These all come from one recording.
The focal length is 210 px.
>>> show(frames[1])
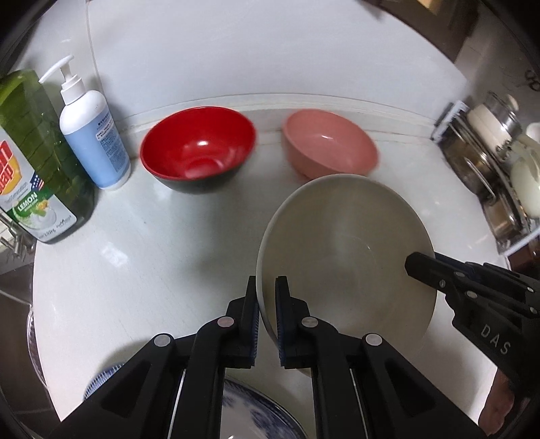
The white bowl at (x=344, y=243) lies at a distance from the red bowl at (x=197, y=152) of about 19.5 cm.
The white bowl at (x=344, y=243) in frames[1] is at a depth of 15.4 cm.
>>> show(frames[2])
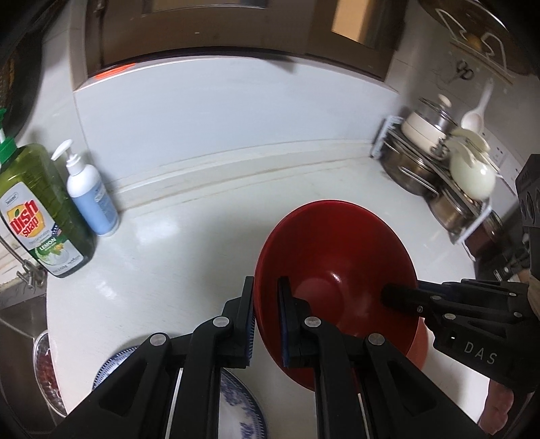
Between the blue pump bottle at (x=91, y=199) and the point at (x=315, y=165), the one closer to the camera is the blue pump bottle at (x=91, y=199).
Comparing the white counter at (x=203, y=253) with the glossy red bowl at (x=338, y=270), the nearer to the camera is the glossy red bowl.
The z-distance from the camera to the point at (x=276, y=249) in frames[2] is 12.6 cm.
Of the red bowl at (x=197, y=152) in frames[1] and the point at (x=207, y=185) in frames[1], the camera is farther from the red bowl at (x=197, y=152) in frames[1].
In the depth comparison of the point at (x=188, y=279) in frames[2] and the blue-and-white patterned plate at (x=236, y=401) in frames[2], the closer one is the blue-and-white patterned plate at (x=236, y=401) in frames[2].
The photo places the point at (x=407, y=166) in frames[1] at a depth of 31.8 cm.
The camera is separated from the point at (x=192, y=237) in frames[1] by 20.4 cm.
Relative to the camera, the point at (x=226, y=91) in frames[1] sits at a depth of 22.7 cm.
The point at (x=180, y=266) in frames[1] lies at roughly 18.8 cm from the camera.
